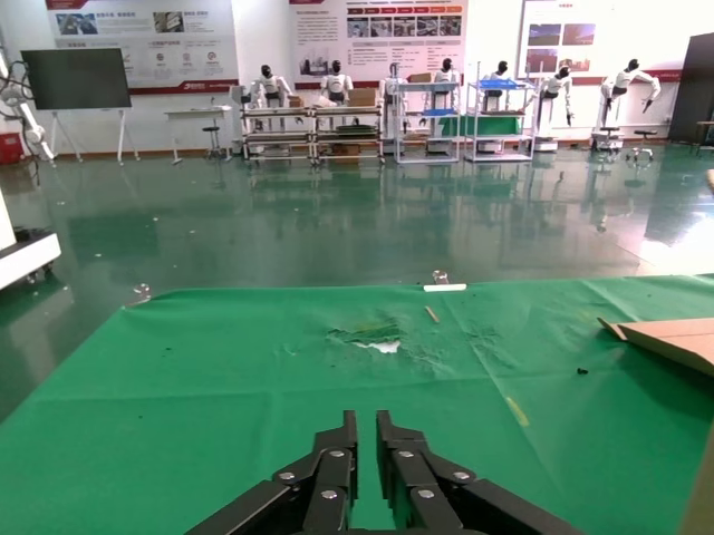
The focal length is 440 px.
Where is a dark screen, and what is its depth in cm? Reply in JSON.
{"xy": [77, 78], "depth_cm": 504.1}
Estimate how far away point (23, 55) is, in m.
4.822
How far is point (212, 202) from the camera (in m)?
3.774
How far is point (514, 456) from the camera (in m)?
0.398
